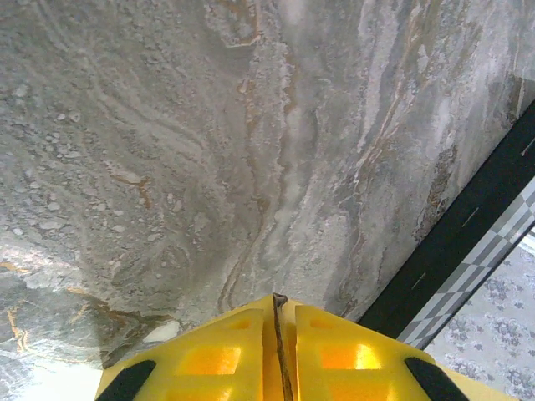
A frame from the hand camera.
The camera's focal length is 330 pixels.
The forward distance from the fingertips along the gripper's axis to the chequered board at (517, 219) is 23.4 centimetres.
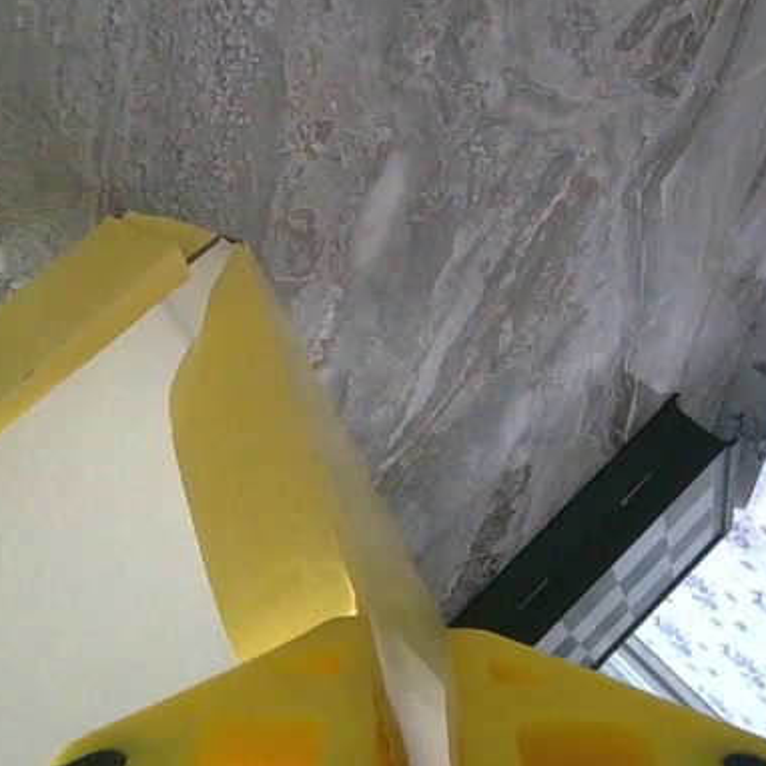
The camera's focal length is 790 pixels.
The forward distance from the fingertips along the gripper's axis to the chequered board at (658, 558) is 30.8 centimetres.
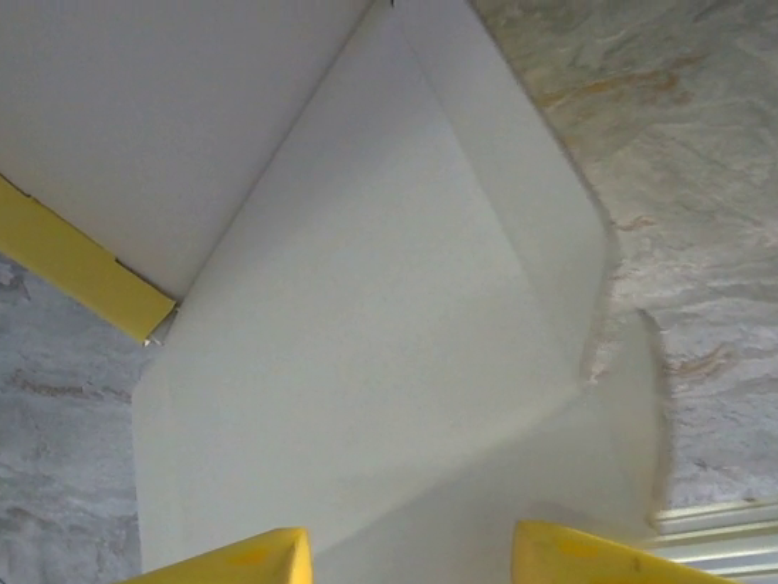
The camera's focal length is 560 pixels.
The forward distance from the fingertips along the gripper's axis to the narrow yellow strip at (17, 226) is 20.8 centimetres.
